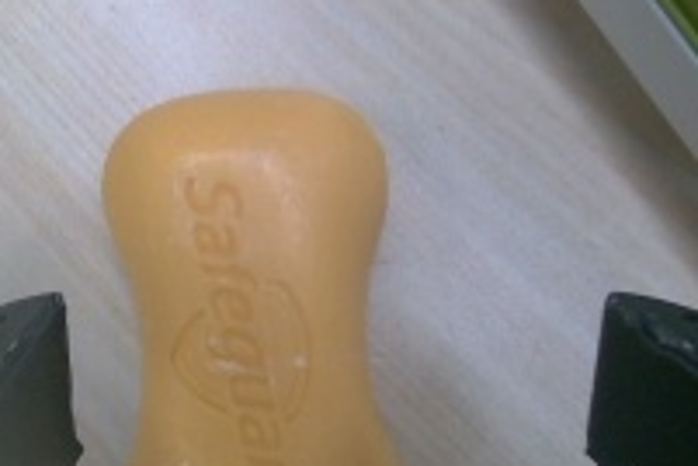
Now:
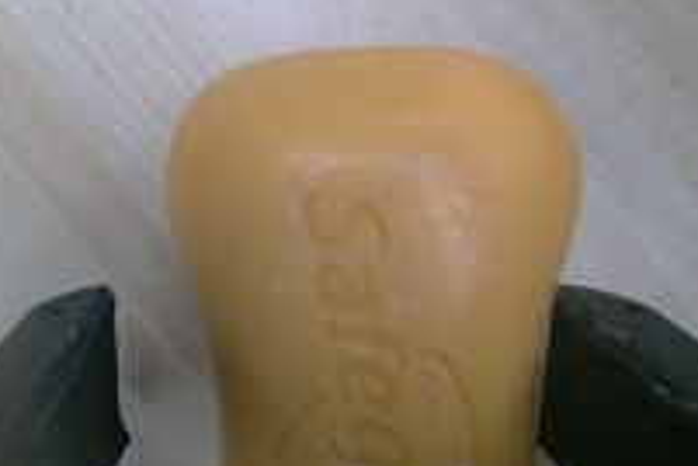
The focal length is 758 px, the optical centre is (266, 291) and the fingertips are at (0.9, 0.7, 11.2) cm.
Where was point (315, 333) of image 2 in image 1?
[194, 271]
